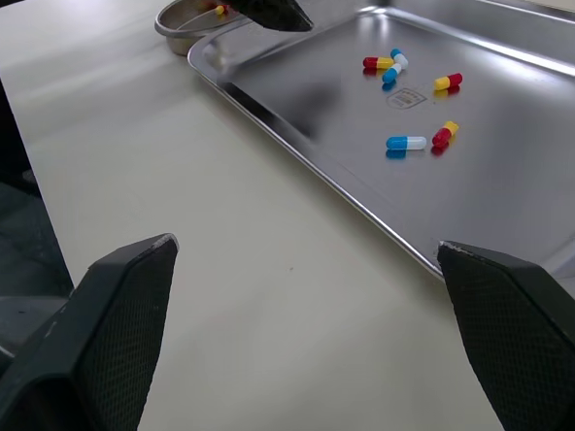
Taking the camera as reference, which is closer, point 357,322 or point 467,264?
point 467,264

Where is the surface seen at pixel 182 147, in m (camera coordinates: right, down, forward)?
(-0.072, -0.046, 0.256)

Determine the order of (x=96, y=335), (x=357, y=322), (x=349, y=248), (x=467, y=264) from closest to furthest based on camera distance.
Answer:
(x=96, y=335), (x=467, y=264), (x=357, y=322), (x=349, y=248)

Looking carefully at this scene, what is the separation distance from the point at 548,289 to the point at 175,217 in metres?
0.180

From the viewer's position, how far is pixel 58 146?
280 mm

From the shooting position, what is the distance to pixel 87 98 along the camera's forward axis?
1.068 feet

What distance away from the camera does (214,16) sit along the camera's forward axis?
411 millimetres

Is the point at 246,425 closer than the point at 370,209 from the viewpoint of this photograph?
Yes

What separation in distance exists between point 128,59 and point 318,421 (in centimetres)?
37.1

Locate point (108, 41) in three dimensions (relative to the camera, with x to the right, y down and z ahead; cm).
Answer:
(-19.8, -19.2, 41.3)

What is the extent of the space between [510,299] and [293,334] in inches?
3.80

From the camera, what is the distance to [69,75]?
1.203 feet

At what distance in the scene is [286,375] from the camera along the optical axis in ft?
0.467

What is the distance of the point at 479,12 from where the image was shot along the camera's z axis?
0.281m

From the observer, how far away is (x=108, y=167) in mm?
252

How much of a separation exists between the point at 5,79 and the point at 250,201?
13.62 inches

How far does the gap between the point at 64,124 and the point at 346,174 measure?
0.243 m

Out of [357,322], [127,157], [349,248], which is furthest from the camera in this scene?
[127,157]

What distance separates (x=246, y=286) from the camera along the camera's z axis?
17.3 cm

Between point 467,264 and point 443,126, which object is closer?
point 467,264

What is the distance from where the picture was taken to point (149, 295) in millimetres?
79

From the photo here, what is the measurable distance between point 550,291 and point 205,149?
21.6 centimetres

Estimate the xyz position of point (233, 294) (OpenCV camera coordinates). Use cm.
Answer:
(-2.5, 3.6, 17.1)
